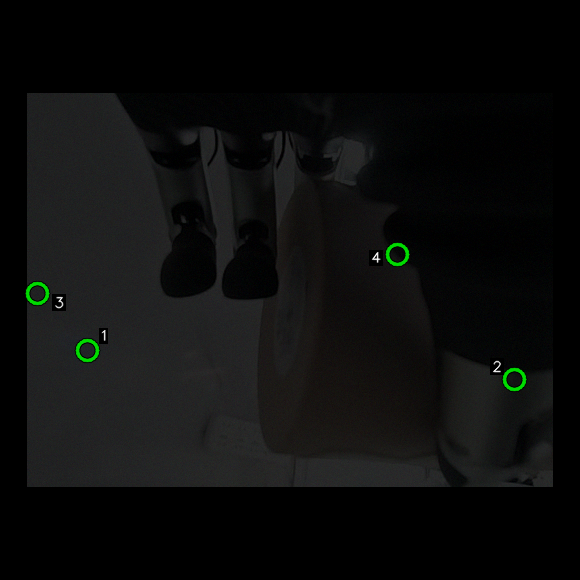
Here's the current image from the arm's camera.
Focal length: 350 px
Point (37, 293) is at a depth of 58.9cm.
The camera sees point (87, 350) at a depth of 61.1cm.
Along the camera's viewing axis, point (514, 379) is 6.9cm out.
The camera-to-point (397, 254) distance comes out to 7.6cm.
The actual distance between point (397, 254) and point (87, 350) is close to 65.8cm.
